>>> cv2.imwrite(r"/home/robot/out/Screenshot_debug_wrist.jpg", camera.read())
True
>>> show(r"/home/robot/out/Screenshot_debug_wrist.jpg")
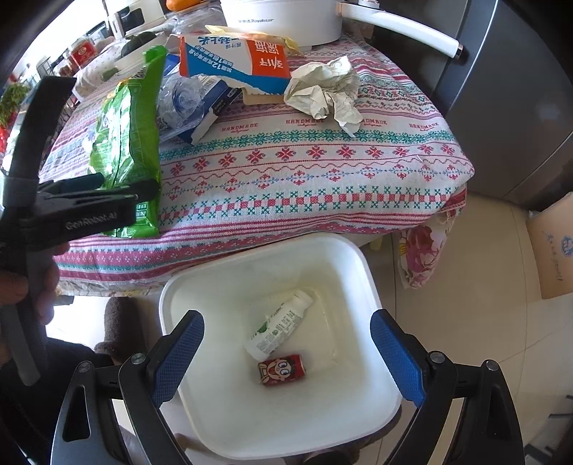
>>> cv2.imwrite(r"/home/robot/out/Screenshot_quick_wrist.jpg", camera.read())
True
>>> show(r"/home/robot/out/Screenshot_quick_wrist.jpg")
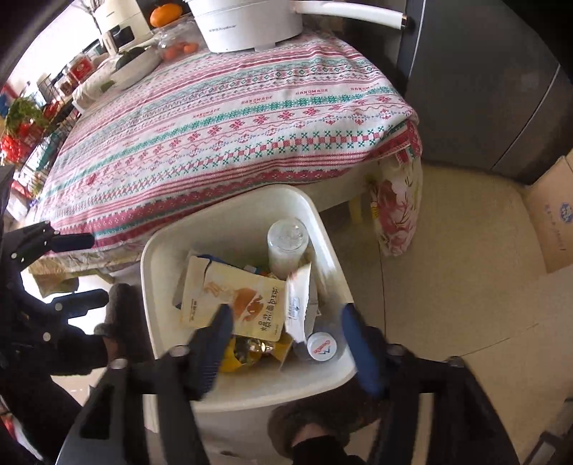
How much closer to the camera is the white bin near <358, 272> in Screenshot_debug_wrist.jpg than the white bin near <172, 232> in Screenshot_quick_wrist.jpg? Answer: 0.034 m
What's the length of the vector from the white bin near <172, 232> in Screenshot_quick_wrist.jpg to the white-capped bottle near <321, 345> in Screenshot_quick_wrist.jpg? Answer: 0.220 m
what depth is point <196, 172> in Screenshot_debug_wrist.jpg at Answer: 0.193 m
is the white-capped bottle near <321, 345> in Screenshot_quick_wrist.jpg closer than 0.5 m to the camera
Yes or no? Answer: yes
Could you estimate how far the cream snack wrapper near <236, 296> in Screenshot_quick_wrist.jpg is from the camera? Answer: 0.283 m
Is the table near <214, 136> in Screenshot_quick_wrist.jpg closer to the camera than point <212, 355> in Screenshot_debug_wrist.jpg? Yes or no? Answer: yes
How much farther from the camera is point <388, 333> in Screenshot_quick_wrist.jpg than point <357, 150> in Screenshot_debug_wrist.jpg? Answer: 0.231 m
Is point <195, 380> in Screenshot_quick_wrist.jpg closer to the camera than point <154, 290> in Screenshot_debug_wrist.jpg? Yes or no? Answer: yes
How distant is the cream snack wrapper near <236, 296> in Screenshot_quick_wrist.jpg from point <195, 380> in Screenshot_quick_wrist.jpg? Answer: 0.222 m
